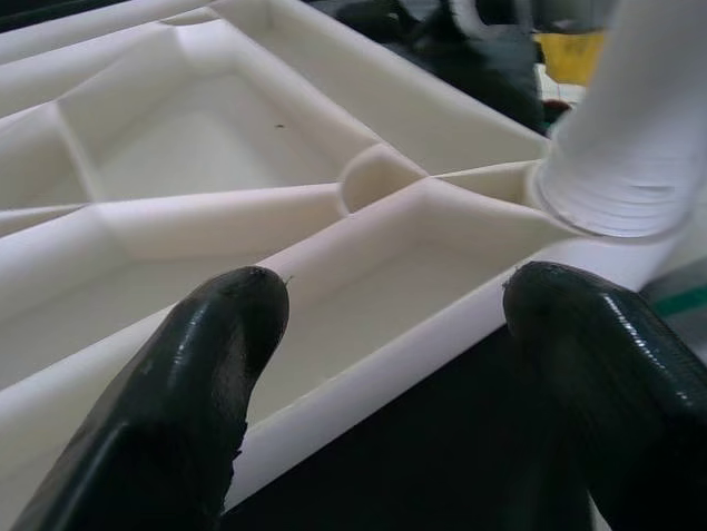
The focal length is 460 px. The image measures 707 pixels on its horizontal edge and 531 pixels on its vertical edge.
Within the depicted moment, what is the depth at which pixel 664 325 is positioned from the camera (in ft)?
0.214

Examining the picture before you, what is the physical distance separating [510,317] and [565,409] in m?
0.025

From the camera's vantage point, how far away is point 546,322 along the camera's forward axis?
8.3cm

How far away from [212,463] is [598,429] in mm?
56

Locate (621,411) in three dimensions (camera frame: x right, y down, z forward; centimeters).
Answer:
(3.7, 2.0, 6.3)

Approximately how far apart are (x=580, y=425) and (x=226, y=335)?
0.057 metres

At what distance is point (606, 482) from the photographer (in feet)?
0.218

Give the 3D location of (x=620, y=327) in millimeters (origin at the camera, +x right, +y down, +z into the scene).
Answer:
(39, 9, 65)

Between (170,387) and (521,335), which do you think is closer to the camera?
(170,387)

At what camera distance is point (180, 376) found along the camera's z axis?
6.1 centimetres

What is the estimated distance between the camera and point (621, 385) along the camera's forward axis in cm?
6.3

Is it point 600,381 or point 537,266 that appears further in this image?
point 537,266

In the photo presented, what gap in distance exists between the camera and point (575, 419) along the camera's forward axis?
0.074 meters

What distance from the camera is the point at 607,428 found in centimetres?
6.5

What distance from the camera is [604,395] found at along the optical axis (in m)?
0.066

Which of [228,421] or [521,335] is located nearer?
[228,421]

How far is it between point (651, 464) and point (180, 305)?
71 mm
